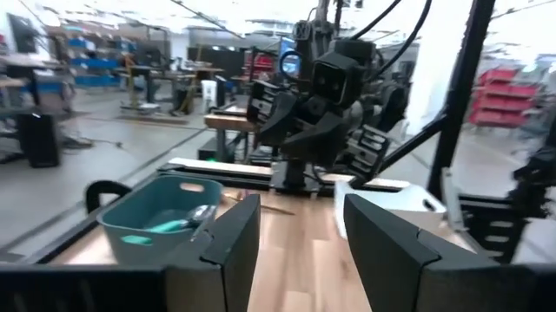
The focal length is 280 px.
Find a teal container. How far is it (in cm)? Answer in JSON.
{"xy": [157, 204], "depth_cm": 57.7}
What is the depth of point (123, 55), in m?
5.04
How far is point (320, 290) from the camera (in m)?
0.42
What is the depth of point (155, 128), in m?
4.72
